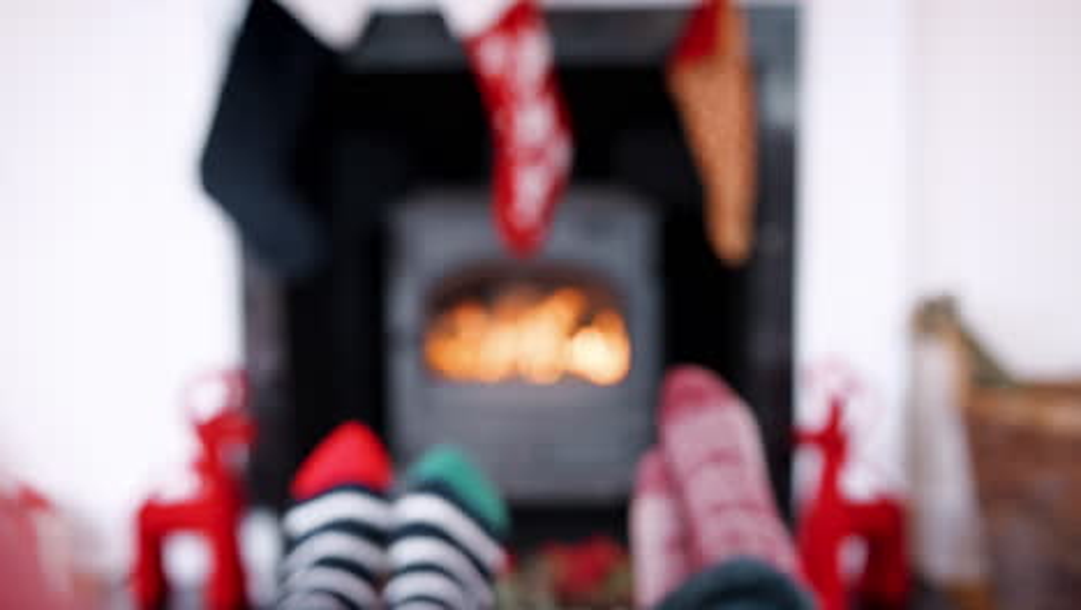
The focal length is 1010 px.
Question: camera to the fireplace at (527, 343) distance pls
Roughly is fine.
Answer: Approximately 6 feet.

